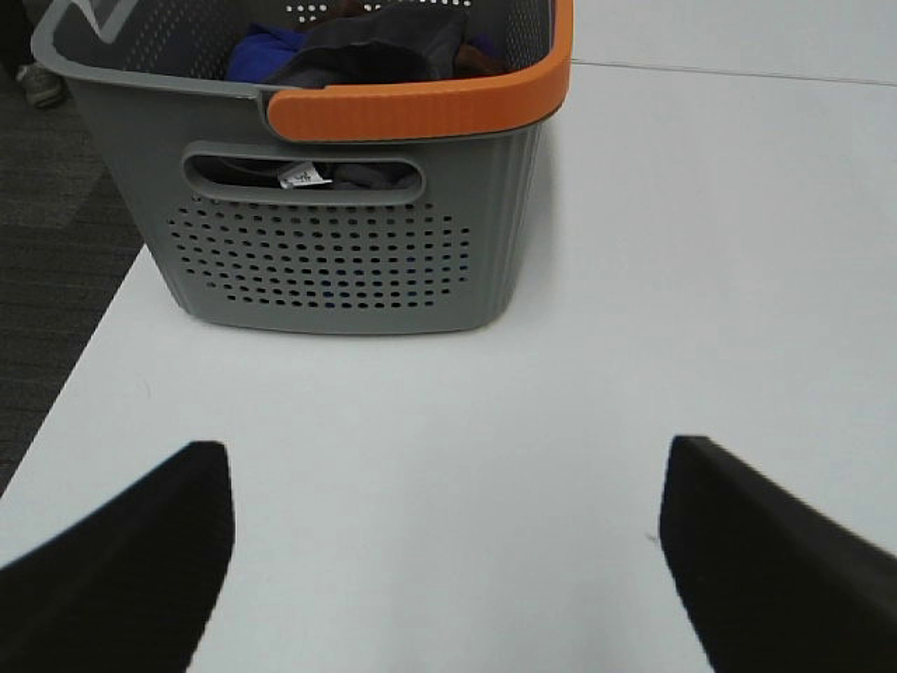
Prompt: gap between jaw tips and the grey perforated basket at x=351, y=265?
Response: Around 11.4 in

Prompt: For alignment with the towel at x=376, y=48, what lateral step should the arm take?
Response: Left 1.6 in

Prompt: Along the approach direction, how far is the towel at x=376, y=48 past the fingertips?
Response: Around 16.0 in

